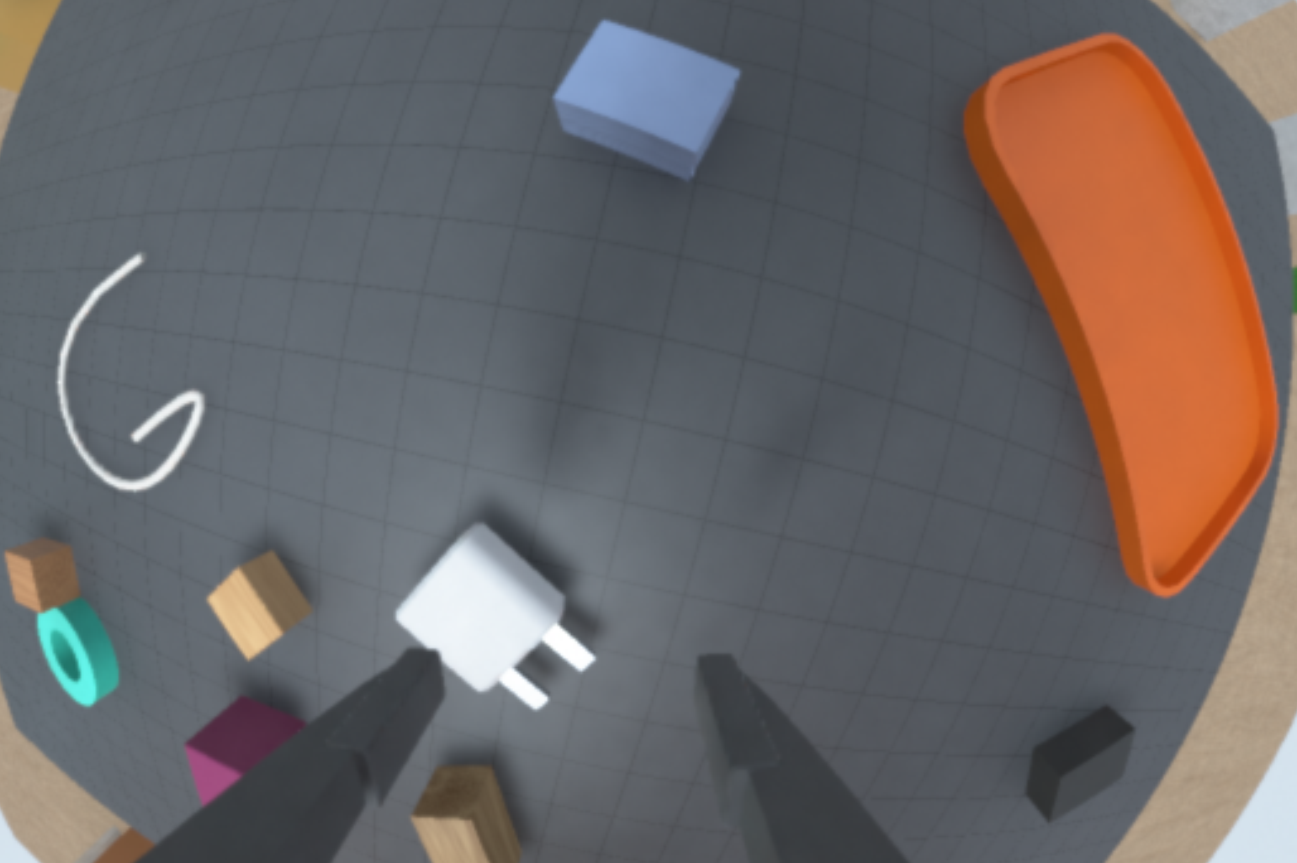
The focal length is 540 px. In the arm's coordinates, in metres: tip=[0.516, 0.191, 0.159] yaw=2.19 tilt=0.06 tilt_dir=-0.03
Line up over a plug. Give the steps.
Plug: at (490, 614)
Spot straight below the gripper: (593, 568)
Error right in the image ≈ -0.029 m
Error up in the image ≈ -0.008 m
Image right, in the arm's axes = (cos(yaw), sin(yaw)) = (cos(2.19), sin(2.19)) = (-0.580, 0.814)
Image up, in the arm's axes = (-sin(yaw), cos(yaw)) = (-0.814, -0.580)
Move = error right × image right + error up × image up = -0.029 × (-0.580, 0.814) + (-0.008) × (-0.814, -0.580) = (0.023, -0.019) m
Target = tip + move = (0.516, 0.191) + (0.023, -0.019) = (0.539, 0.172) m
Length of the move = √(0.023² + (-0.019)²) = 0.030 m
Lined up already (within 0.02 m)? 0.030 ≥ 0.02, so no
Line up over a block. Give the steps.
Block: at (468, 833)
Spot straight below the gripper: (593, 568)
Error right in the image ≈ -0.043 m
Error up in the image ≈ -0.091 m
Image right, in the arm's axes = (cos(yaw), sin(yaw)) = (cos(2.19), sin(2.19)) = (-0.580, 0.814)
Image up, in the arm's axes = (-sin(yaw), cos(yaw)) = (-0.814, -0.580)
Move = error right × image right + error up × image up = -0.043 × (-0.580, 0.814) + (-0.091) × (-0.814, -0.580) = (0.099, 0.018) m
Target = tip + move = (0.516, 0.191) + (0.099, 0.018) = (0.615, 0.209) m
Length of the move = √(0.099² + 0.018²) = 0.101 m
Lined up already (within 0.02 m)? 0.101 ≥ 0.02, so no
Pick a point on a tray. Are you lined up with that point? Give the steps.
Tray: at (1136, 291)
Spot straight below the gripper: (593, 568)
Error right in the image ≈ 0.219 m
Error up in the image ≈ 0.108 m
Image right, in the arm's axes = (cos(yaw), sin(yaw)) = (cos(2.19), sin(2.19)) = (-0.580, 0.814)
Image up, in the arm's axes = (-sin(yaw), cos(yaw)) = (-0.814, -0.580)
Move = error right × image right + error up × image up = 0.219 × (-0.580, 0.814) + 0.108 × (-0.814, -0.580) = (-0.215, 0.116) m
Target = tip + move = (0.516, 0.191) + (-0.215, 0.116) = (0.301, 0.307) m
Length of the move = √((-0.215)² + 0.116²) = 0.244 m
Lined up (within 0.02 m)? 0.244 ≥ 0.02, so no
